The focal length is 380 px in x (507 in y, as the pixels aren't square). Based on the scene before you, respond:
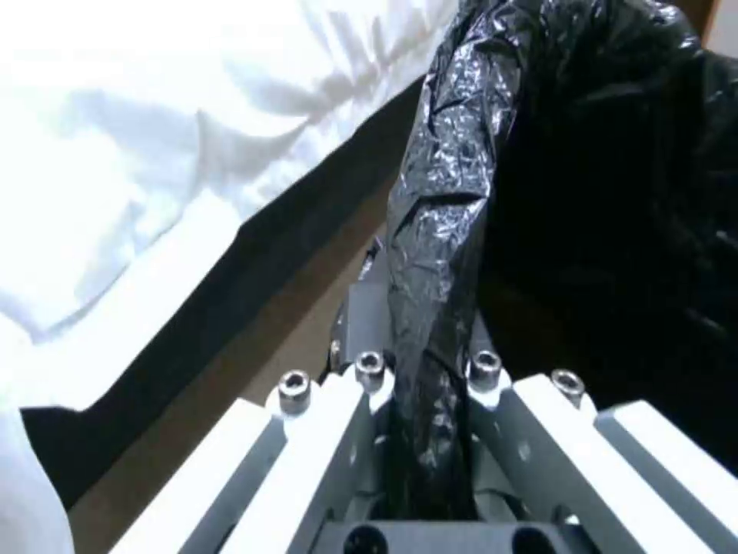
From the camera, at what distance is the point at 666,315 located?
194 millimetres

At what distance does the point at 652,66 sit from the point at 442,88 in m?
0.09

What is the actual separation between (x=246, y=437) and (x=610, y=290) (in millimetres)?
203

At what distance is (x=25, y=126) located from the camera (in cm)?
17.8

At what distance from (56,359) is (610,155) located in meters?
0.28

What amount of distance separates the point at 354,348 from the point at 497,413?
4.1 cm

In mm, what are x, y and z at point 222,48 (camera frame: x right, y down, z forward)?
(-108, -127, 273)

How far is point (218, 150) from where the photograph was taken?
0.905 ft

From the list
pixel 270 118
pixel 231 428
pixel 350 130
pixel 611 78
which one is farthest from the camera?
pixel 350 130

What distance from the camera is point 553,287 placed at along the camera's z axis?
217 mm

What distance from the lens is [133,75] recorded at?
0.721 feet

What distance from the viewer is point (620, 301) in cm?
20.4

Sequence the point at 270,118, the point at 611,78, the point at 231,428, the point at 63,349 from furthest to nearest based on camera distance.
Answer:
the point at 270,118, the point at 63,349, the point at 611,78, the point at 231,428

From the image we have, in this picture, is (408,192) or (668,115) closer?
(408,192)

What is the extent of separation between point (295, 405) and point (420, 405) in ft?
0.10

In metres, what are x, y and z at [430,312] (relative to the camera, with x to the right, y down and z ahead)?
(0.016, 0.007, 0.100)

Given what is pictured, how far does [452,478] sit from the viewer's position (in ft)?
0.31

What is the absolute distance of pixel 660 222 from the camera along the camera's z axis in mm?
181

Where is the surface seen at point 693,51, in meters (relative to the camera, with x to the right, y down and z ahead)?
(0.127, -0.067, 0.147)

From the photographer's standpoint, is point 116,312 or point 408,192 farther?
point 116,312

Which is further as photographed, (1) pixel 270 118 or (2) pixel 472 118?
(1) pixel 270 118

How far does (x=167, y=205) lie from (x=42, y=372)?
0.330 feet

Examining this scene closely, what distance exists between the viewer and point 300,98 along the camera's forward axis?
34.6 centimetres
